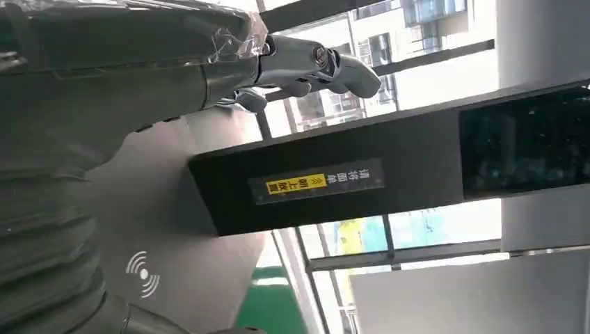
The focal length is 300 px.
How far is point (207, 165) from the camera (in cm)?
49.1
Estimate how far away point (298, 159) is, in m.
0.456
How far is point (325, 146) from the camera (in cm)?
44.0
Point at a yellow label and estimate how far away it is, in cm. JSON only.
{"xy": [306, 182], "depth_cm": 46.8}
